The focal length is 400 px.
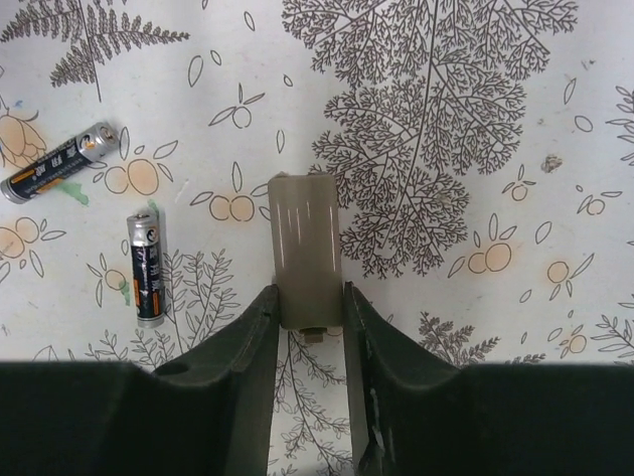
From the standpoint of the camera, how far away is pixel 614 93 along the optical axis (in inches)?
5.07

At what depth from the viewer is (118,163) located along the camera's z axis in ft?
0.46

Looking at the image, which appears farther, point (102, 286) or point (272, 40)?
point (102, 286)

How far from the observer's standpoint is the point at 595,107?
0.13 metres

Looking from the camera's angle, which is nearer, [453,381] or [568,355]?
[453,381]

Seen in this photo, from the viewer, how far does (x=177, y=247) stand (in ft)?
0.48

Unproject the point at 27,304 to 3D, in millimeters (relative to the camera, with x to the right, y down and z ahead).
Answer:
(-116, 27, 156)

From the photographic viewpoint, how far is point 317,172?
0.14m

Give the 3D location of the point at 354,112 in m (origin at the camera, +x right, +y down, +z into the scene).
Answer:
(0.013, -0.042, 0.132)

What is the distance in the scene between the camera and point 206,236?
0.15m

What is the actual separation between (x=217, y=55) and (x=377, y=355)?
0.10m

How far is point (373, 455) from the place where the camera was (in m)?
0.08

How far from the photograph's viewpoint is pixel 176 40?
127mm

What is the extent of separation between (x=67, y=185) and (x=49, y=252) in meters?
0.03

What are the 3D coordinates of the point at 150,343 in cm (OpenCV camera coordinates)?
(-6.8, 4.3, 16.0)

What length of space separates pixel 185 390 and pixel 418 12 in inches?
4.98

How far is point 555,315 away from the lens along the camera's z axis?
6.01 inches

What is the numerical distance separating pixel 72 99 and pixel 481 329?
6.72 inches

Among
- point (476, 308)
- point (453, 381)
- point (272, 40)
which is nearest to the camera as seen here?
point (453, 381)

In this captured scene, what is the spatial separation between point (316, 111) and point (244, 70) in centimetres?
2.7

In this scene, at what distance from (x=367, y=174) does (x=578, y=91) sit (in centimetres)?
7.3

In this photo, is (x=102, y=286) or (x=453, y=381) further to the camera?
(x=102, y=286)

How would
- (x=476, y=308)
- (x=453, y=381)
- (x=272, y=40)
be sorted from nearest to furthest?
1. (x=453, y=381)
2. (x=272, y=40)
3. (x=476, y=308)
